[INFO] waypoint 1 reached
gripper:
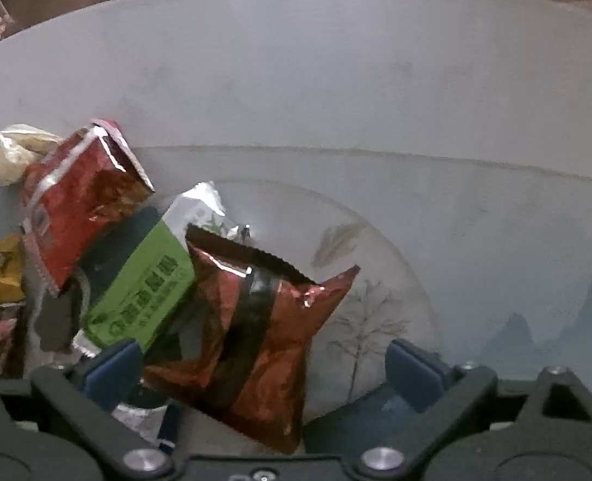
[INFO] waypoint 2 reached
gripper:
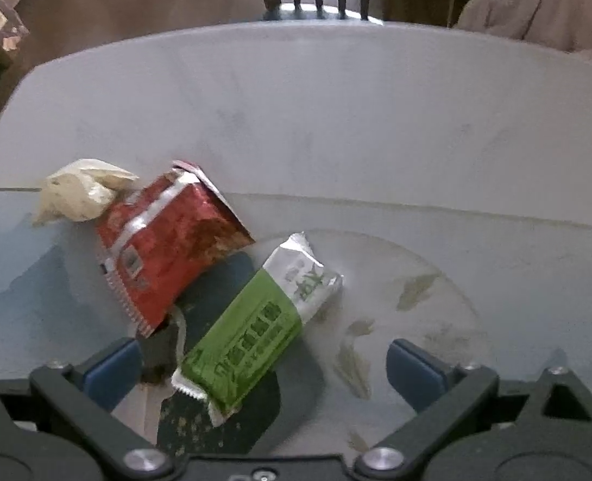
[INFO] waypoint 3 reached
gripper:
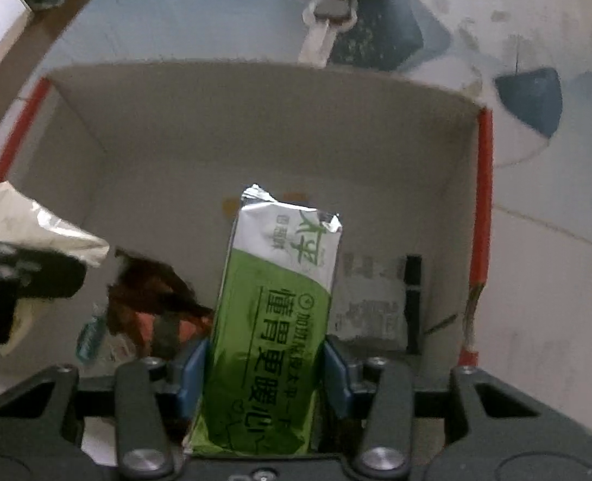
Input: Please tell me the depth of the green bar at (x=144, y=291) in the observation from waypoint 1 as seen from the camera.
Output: 211 millimetres
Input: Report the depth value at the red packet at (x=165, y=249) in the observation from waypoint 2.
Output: 254 millimetres
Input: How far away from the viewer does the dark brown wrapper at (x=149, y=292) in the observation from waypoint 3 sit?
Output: 245 millimetres
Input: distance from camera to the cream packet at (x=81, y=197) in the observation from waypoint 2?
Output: 268 millimetres
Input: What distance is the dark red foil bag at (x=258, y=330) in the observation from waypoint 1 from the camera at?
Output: 164 millimetres
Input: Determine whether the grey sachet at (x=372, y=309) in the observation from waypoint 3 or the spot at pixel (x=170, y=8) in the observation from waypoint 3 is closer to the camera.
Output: the grey sachet at (x=372, y=309) in the observation from waypoint 3
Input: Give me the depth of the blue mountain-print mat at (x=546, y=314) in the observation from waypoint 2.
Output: 236 millimetres
